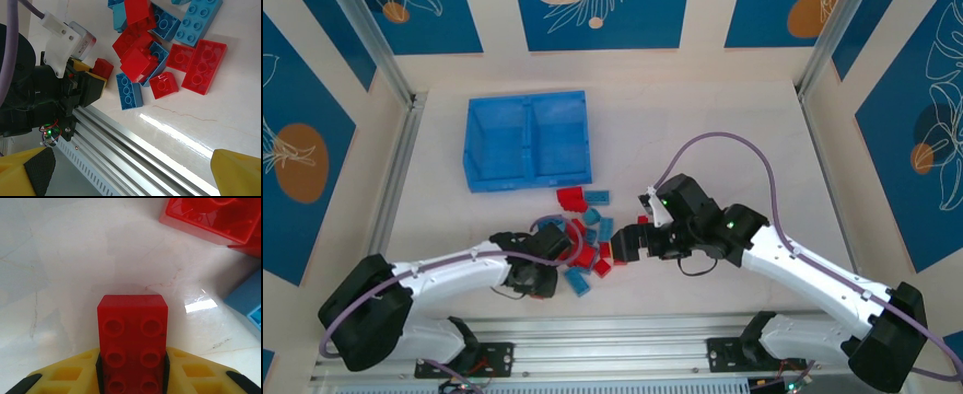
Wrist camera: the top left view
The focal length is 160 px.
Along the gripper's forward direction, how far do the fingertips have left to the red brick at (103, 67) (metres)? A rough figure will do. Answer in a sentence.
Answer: Projected onto the approach axis, the distance from the fingertips to the red brick at (103, 67) comes to 0.23 metres.
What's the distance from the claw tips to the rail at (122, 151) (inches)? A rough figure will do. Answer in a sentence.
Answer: The distance from the fingertips to the rail at (122, 151) is 9 inches.
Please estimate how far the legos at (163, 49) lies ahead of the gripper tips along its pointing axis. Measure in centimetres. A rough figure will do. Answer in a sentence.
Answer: For the fingertips to be even with the legos at (163, 49), the arm must advance 16 centimetres.
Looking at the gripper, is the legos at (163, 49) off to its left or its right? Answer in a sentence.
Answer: The lateral correction needed for the legos at (163, 49) is to the right.
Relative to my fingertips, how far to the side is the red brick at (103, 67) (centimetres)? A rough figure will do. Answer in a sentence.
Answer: Lining my fingers up with the red brick at (103, 67) takes a sideways move of 5 centimetres to the left.
